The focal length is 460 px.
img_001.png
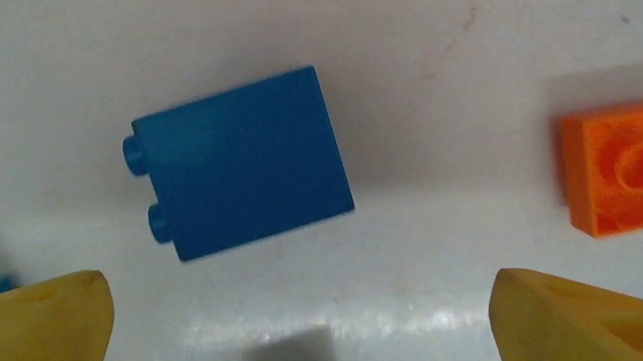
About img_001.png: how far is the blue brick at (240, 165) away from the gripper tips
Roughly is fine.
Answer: 3 cm
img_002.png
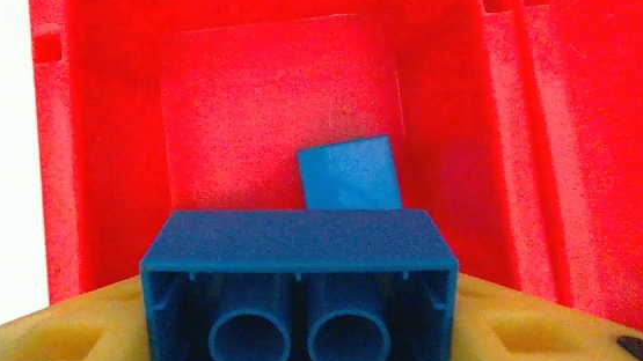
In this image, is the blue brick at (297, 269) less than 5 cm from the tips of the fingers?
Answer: yep
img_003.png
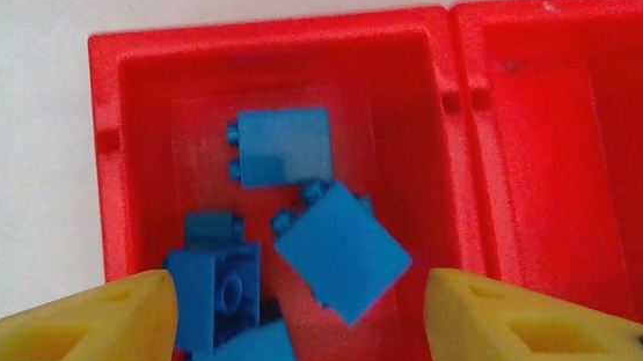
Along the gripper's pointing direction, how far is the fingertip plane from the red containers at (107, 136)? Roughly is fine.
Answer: 5 cm
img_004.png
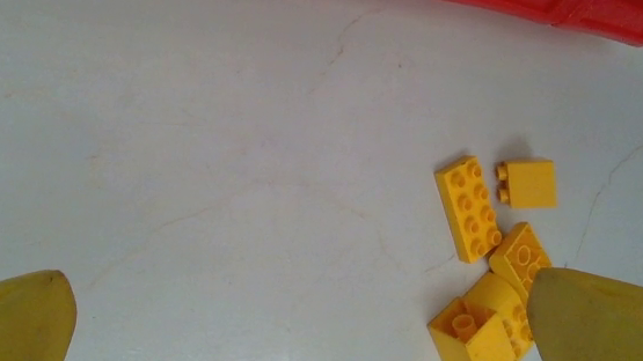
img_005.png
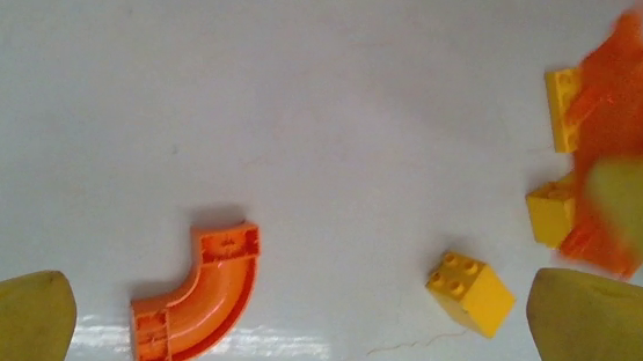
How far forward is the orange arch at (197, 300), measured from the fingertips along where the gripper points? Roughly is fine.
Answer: 9 cm
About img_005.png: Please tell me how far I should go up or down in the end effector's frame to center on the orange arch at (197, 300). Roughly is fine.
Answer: down 10 cm
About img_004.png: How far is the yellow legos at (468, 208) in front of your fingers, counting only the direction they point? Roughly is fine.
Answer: 17 cm
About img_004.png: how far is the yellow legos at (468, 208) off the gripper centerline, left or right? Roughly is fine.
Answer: right 11 cm
